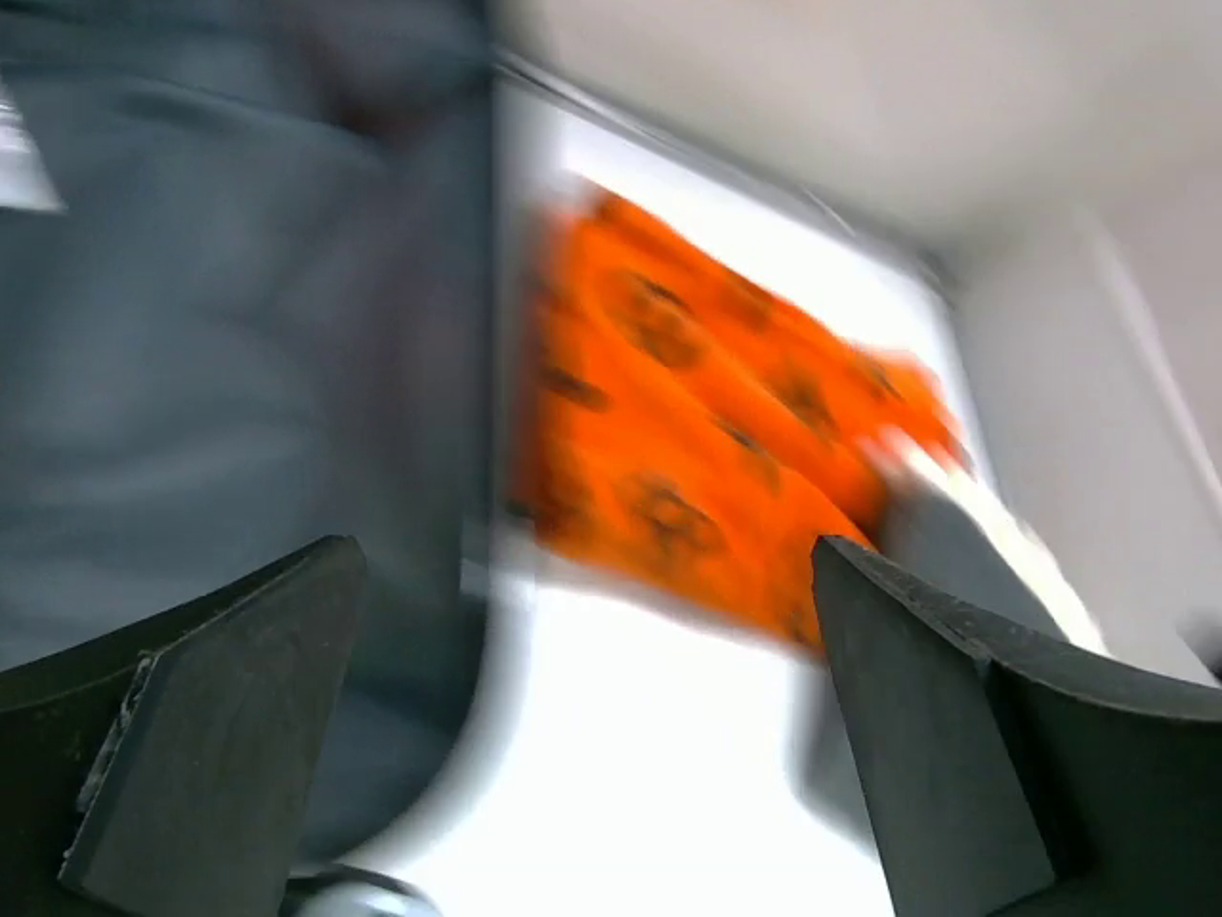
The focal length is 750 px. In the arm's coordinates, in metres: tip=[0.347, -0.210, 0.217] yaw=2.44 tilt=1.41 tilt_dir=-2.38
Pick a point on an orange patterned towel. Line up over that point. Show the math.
Orange patterned towel: pixel (701, 419)
Going straight down, the gripper lands at: (364, 675)
Offset right in the picture ≈ 0.176 m
Offset up in the picture ≈ 0.171 m
Picture right, in the arm's axes = (cos(yaw), sin(yaw)) = (cos(2.44), sin(2.44)) = (-0.764, 0.645)
Picture up, in the arm's axes = (-sin(yaw), cos(yaw)) = (-0.645, -0.764)
Move = offset right · picture right + offset up · picture up = 0.176 · (-0.764, 0.645) + 0.171 · (-0.645, -0.764) = (-0.245, -0.017) m
Goal = tip + move = (0.347, -0.210) + (-0.245, -0.017) = (0.102, -0.227) m
Length of the move = √((-0.245)² + (-0.017)²) = 0.246 m
Already lined up (within 0.02 m)? 0.246 ≥ 0.02, so no
